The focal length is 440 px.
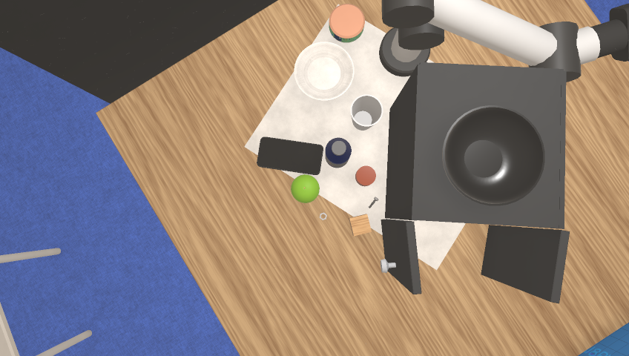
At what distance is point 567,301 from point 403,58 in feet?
2.207

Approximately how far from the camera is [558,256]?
0.704 meters

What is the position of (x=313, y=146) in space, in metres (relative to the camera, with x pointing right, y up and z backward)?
(-0.003, 0.075, -1.040)

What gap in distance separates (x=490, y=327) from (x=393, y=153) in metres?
0.462

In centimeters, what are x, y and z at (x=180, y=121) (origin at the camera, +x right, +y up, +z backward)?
(-32.4, 13.7, -106.0)

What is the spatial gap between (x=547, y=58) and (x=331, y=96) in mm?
453

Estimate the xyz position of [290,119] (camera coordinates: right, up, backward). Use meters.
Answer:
(-0.058, 0.140, -1.054)

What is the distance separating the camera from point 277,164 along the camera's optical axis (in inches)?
40.87

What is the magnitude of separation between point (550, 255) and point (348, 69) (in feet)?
1.929

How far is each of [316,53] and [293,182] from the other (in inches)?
12.52

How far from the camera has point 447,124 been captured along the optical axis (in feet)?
2.381

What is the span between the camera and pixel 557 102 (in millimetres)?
725

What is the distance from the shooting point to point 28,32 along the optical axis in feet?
2.742

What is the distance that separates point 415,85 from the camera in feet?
2.436

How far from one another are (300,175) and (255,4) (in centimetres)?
54.0

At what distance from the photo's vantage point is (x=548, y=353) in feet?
3.274

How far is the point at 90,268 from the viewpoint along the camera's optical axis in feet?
6.243

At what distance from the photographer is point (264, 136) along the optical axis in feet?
3.430
